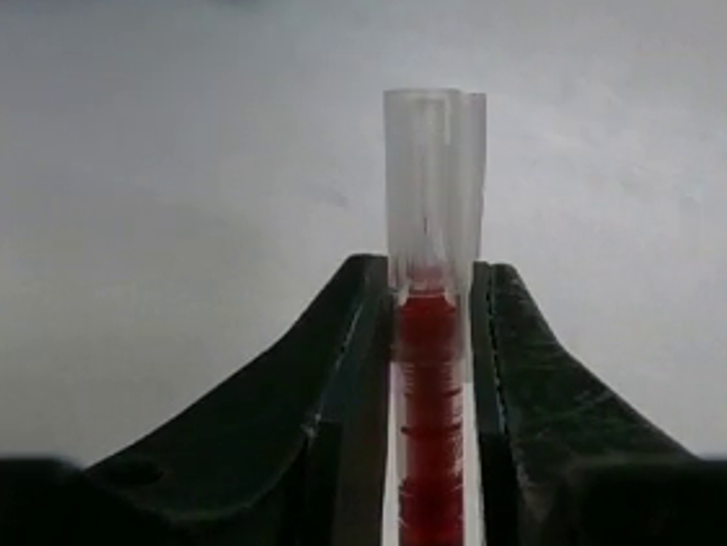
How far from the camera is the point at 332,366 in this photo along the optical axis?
0.336 ft

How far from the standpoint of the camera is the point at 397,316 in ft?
0.478

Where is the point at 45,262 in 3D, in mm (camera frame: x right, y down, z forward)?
(-71, -3, 237)

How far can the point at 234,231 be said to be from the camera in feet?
0.798

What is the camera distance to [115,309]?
239mm

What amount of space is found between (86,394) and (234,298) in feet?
0.126

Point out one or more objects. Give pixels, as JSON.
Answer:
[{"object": "clear cap", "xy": [433, 187]}]

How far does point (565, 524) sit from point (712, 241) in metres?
0.238

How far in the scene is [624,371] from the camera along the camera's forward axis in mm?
258

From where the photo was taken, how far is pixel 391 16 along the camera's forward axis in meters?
0.248

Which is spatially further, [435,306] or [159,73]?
[159,73]

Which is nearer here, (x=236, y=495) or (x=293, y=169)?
(x=236, y=495)

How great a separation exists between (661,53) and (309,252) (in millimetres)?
107

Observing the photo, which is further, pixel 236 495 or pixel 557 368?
pixel 557 368

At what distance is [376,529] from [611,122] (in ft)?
0.542

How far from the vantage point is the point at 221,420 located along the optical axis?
0.295 feet

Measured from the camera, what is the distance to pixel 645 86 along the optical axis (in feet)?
0.847

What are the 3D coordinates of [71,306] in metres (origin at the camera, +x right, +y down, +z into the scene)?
(-0.065, 0.007, 0.238)
